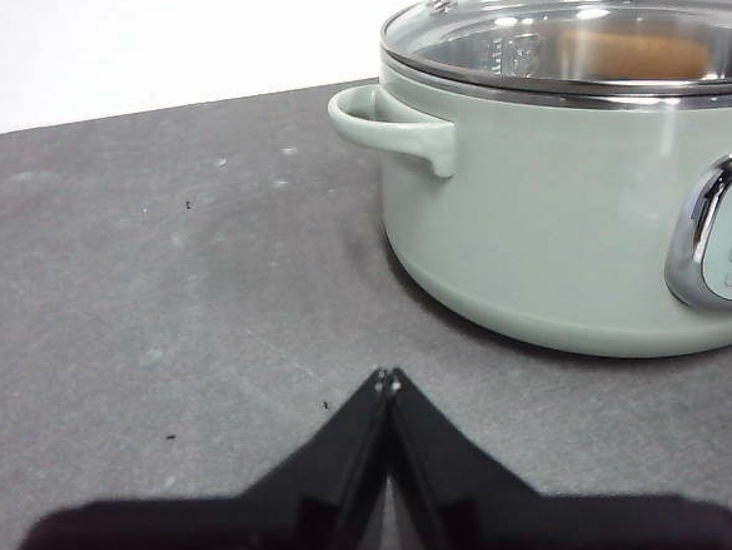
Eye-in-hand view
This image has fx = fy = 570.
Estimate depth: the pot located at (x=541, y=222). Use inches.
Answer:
9 in from the camera.
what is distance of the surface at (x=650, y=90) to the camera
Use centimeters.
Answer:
Close to 19 cm.
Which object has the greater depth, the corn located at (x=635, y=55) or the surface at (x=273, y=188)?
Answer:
The farther one is the surface at (x=273, y=188).
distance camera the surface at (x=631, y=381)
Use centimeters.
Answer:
Depth: 27 cm.
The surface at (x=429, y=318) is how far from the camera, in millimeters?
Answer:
It's 323 mm away.
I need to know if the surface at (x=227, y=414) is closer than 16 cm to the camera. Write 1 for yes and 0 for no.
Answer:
0
